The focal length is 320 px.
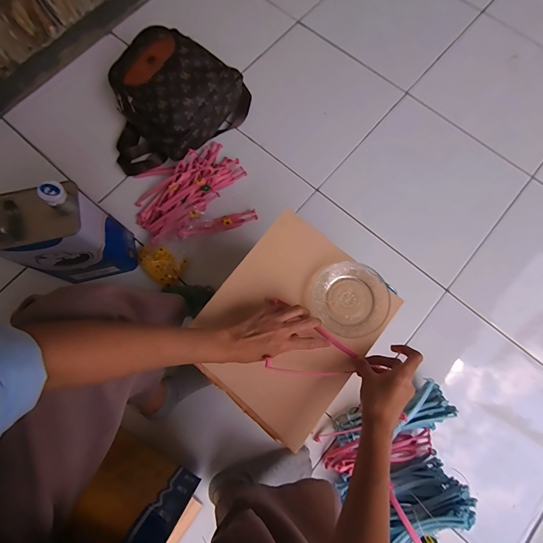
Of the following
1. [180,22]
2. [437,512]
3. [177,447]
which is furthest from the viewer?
[180,22]

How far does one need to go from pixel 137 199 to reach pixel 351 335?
61.7cm

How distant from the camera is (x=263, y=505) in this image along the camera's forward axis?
1.453 ft

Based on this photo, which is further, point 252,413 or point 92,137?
point 92,137

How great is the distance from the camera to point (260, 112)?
0.858 meters

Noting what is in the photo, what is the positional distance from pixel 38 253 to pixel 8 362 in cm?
41.1

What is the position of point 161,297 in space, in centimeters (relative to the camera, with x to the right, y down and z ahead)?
(-17.2, 4.0, 49.8)

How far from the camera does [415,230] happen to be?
2.972ft

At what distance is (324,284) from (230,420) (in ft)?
1.294

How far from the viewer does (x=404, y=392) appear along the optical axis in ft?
1.282

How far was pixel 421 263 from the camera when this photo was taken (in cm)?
90.3

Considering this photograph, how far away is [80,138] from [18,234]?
1.731 feet

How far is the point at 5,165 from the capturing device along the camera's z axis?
0.856m

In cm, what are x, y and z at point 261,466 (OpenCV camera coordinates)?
(-2.0, 37.9, 61.7)

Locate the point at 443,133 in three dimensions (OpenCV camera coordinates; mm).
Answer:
(454, -365, 838)

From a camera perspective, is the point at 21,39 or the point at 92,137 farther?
the point at 92,137

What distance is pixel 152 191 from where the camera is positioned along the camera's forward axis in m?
0.776

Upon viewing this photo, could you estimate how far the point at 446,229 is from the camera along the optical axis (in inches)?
34.34

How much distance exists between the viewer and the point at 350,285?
1.626ft

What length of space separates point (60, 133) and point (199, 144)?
17.81 inches

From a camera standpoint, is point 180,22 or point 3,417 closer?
point 3,417

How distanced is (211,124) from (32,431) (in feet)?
2.226

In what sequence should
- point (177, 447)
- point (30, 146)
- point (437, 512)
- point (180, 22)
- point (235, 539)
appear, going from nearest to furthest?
point (235, 539) < point (437, 512) < point (177, 447) < point (30, 146) < point (180, 22)
